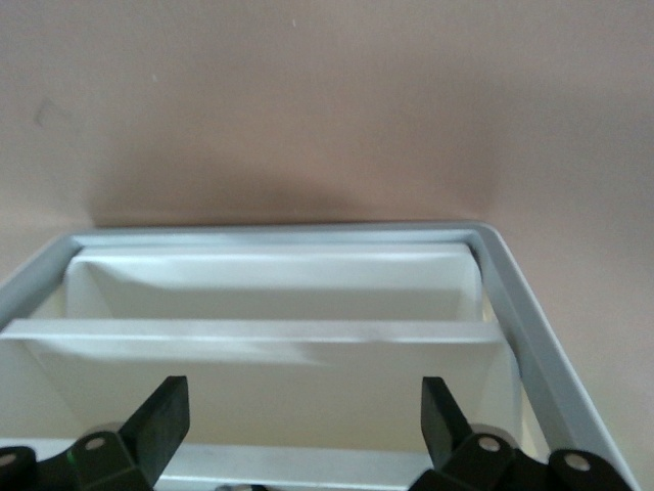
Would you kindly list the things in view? In view are a white drawer-like unit with a grey rim, two black gripper fingers and a plain beige surface.
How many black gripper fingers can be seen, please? Two
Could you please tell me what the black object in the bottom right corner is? A gripper finger
distance from camera to the grey-rimmed white drawer at <531, 327>? No need to be exact. 0.17 metres
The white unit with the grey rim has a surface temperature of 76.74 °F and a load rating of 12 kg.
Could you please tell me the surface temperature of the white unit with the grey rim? The surface temperature of the white unit is 76.74 °F.
